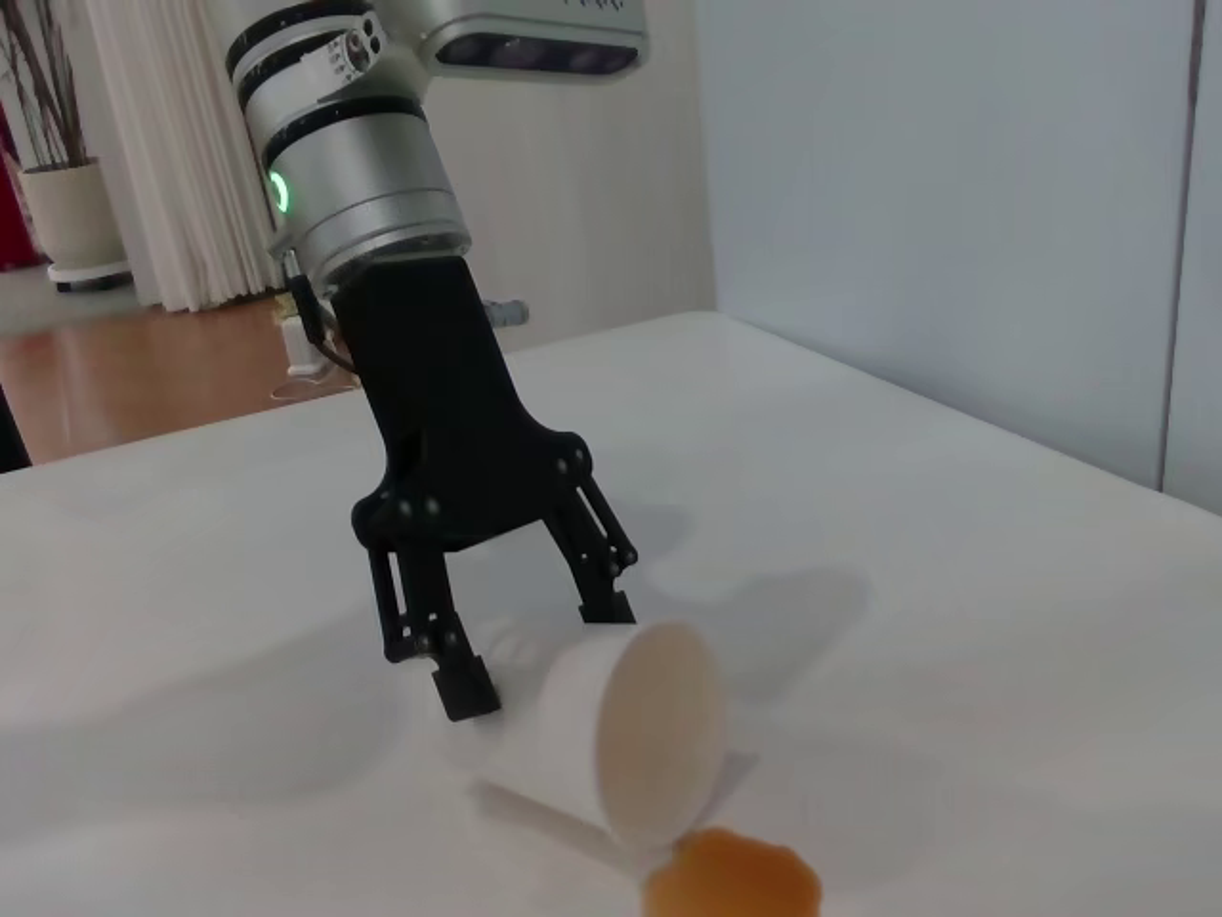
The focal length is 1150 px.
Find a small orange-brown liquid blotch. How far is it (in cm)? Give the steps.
Position in the image: (722, 874)
Edges: (659, 873), (814, 873)
Size in pixels = 814 − 659 = 155 px
Actual size ≈ 4.7 cm
Distance from the camera = focal length × actual size / size in pixels = 1150 × 4.7 / 155 = 34.9 cm
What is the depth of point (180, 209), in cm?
347.5
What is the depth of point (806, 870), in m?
0.355
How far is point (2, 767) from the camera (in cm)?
45.0
